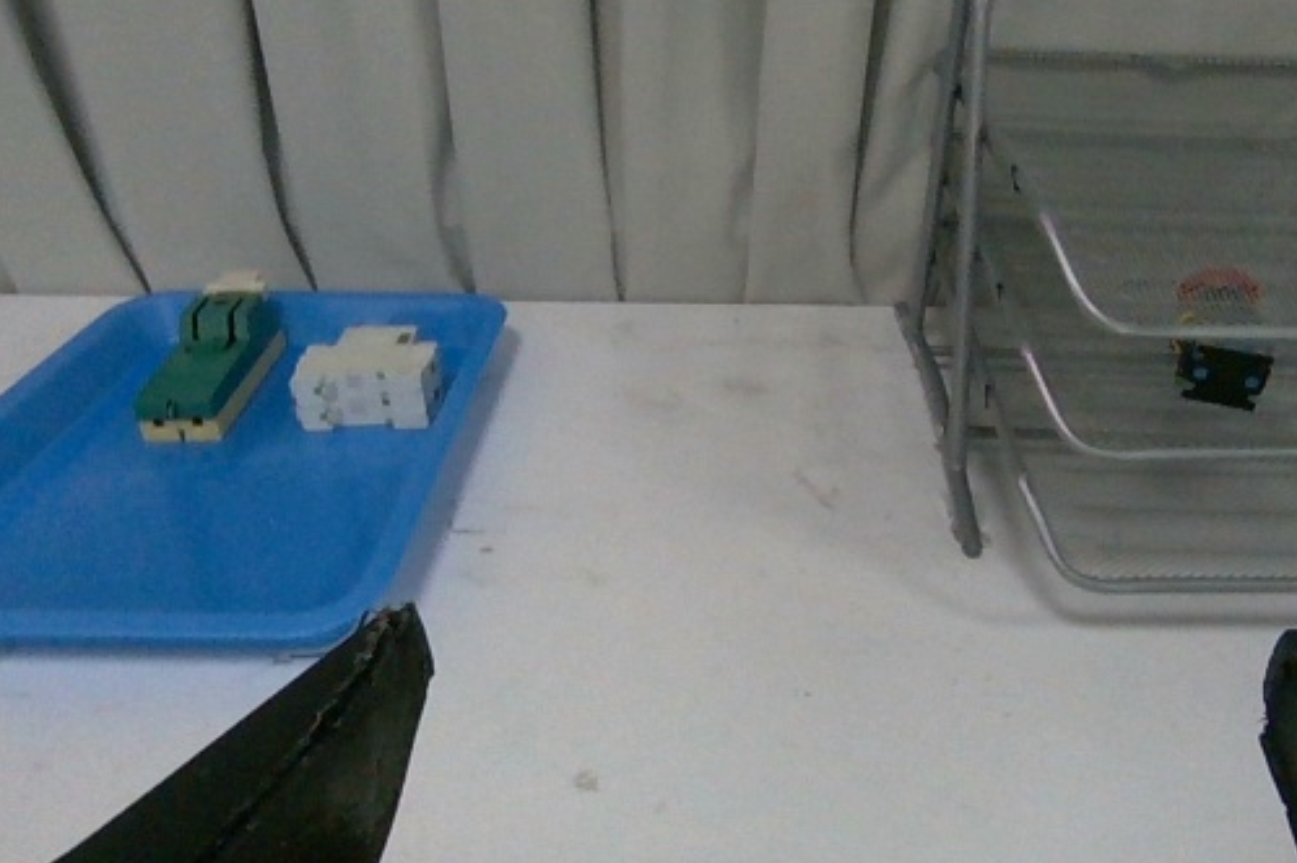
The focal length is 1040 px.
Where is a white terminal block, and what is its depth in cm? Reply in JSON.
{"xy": [367, 386], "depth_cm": 61.1}
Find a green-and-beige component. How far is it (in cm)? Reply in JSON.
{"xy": [206, 357], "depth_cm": 64.2}
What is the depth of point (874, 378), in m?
0.678
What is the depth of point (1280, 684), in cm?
9.7
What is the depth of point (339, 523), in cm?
54.5
